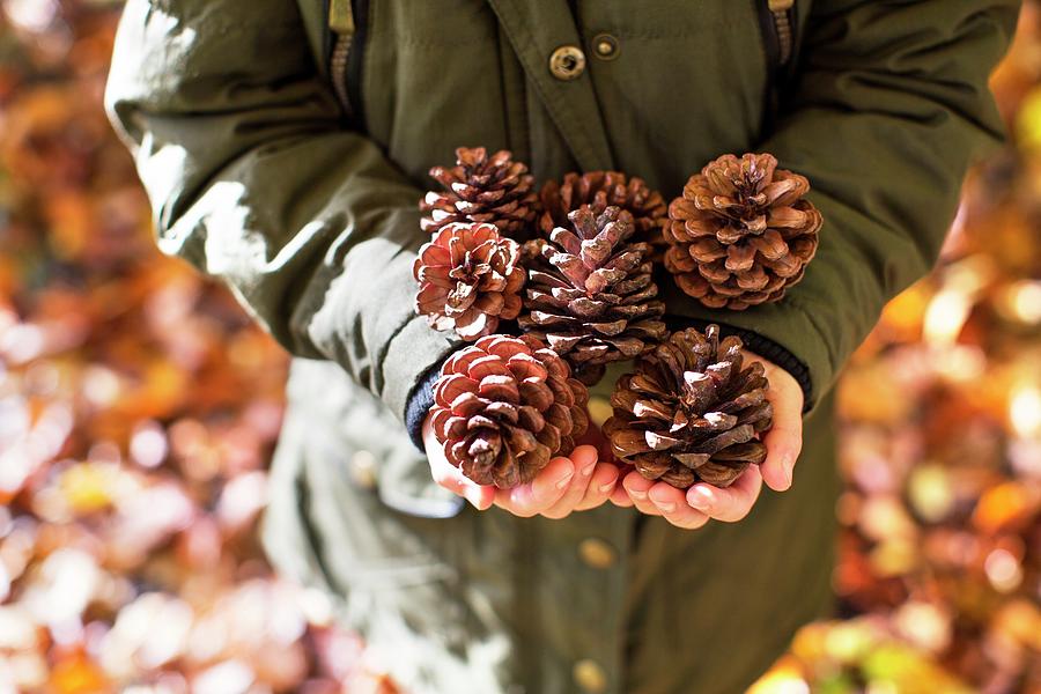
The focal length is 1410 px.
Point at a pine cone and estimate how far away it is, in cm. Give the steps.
Pixel: (592, 293)
Opposite edges: (583, 207), (602, 374)
Apparent size = sqrt((602 - 583)**2 + (374 - 207)**2) = 168 px
Physical size ~ 6.5 cm
Depth = focal length * physical size / apparent size = 1410 * 6.5 / 168 = 54.6 cm
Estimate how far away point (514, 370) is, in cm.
53.2
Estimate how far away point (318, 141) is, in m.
0.65
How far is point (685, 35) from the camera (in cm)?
61.2
